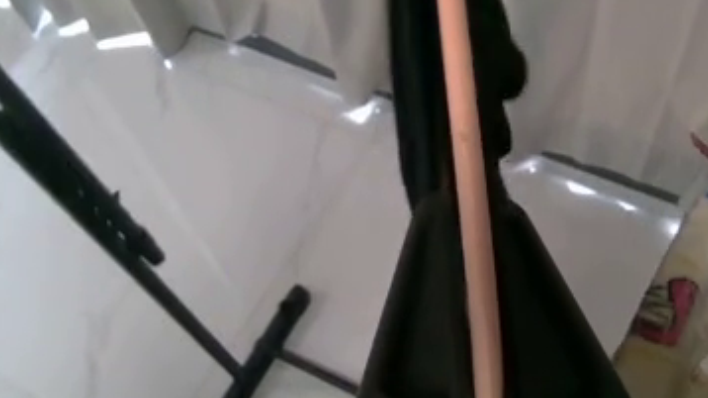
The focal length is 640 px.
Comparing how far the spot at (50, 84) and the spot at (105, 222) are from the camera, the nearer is the spot at (105, 222).
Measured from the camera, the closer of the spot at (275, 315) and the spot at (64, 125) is the spot at (275, 315).
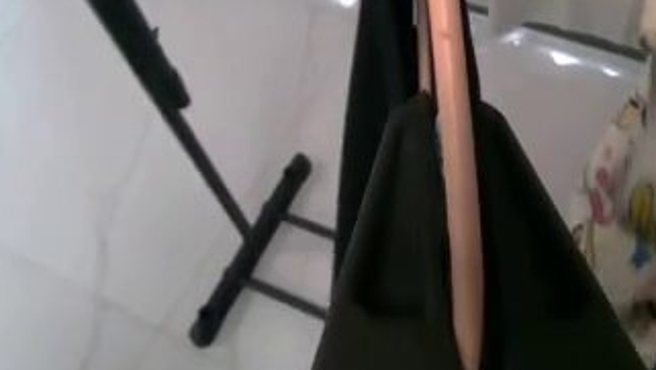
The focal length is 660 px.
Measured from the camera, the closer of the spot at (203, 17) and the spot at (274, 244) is the spot at (274, 244).
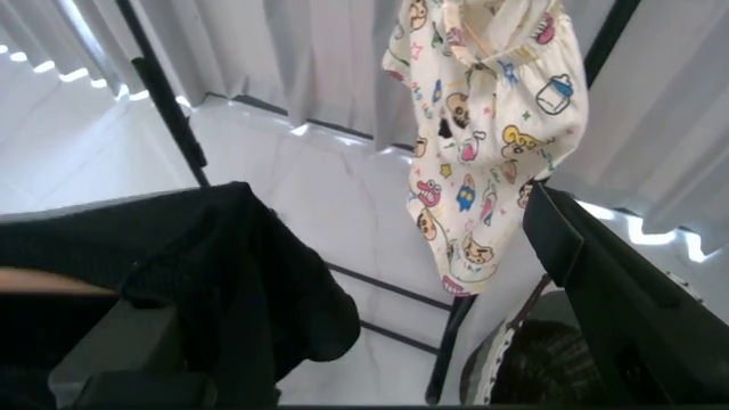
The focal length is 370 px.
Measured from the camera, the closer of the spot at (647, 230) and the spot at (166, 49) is the spot at (647, 230).
